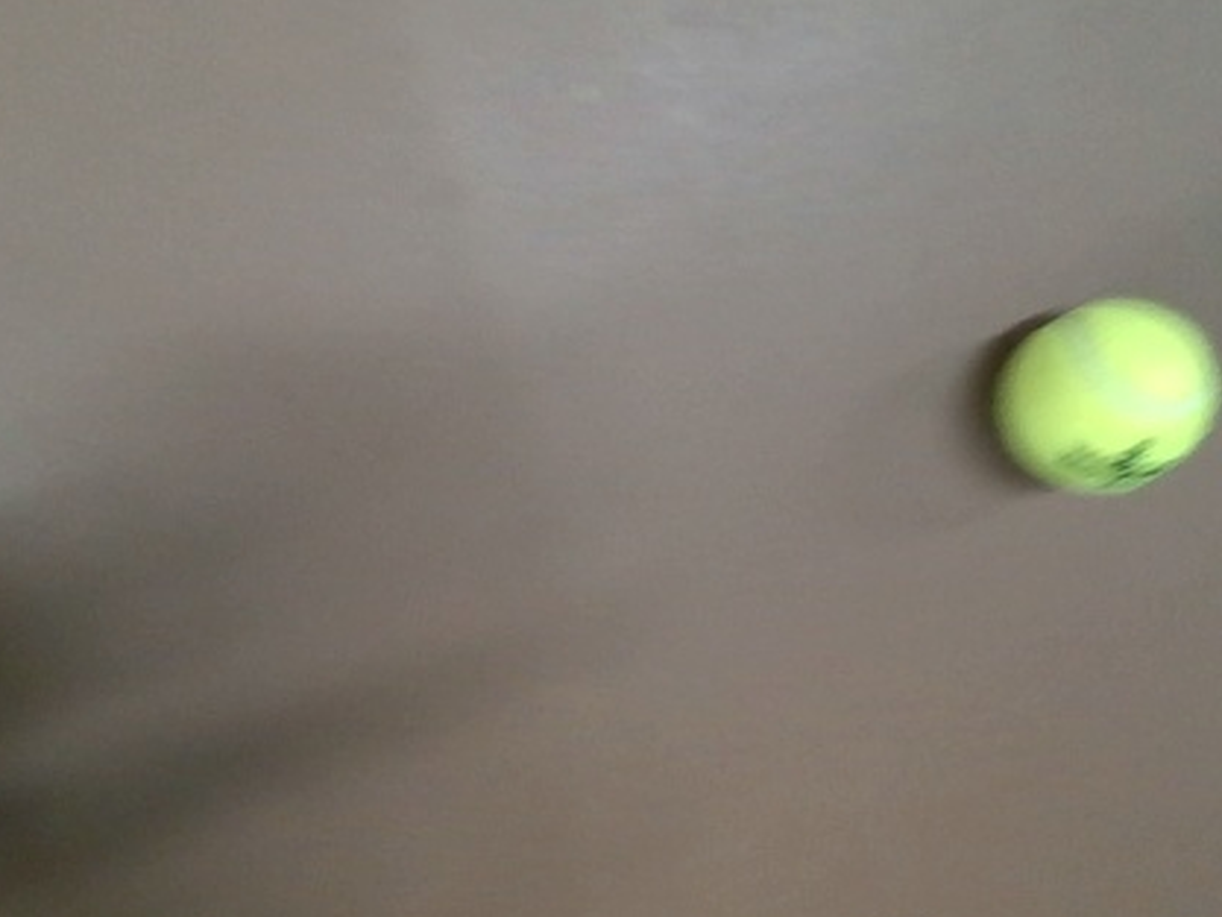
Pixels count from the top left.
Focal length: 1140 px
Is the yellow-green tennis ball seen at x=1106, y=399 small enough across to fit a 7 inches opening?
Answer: Yes
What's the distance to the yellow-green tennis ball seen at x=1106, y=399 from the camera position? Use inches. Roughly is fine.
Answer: ~15 inches
